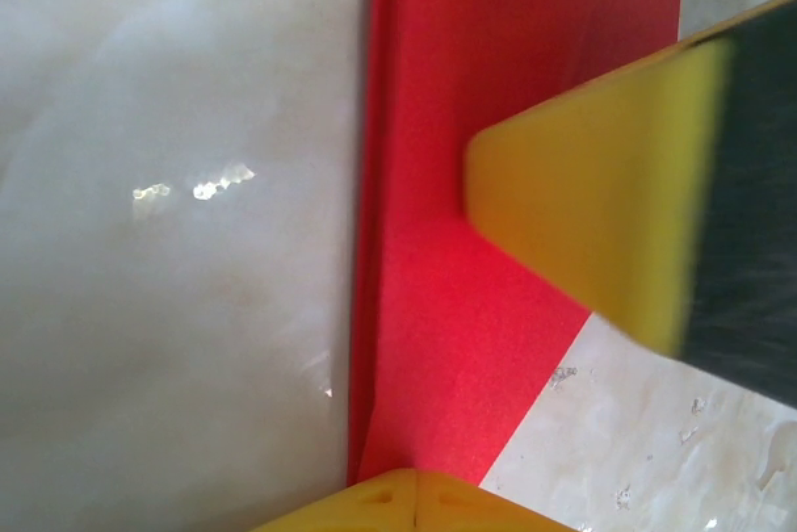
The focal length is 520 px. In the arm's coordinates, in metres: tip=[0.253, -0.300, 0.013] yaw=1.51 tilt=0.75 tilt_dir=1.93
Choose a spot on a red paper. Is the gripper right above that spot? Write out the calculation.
Red paper: pixel (447, 317)
Spot straight below the gripper: (407, 492)
Offset right in the image ≈ 0.008 m
Offset up in the image ≈ 0.033 m
Image right, in the arm's axes = (cos(yaw), sin(yaw)) = (cos(1.51), sin(1.51)) = (0.061, 0.998)
Image up, in the arm's axes = (-sin(yaw), cos(yaw)) = (-0.998, 0.061)
Move = offset right * image right + offset up * image up = 0.008 * (0.061, 0.998) + 0.033 * (-0.998, 0.061) = (-0.032, 0.010) m
New position = tip + move = (0.253, -0.300) + (-0.032, 0.010) = (0.221, -0.290) m
Distance to move = sqrt((-0.032)^2 + 0.010^2) = 0.034 m
Lined up (within 0.02 m)? 0.034 >= 0.02, so no
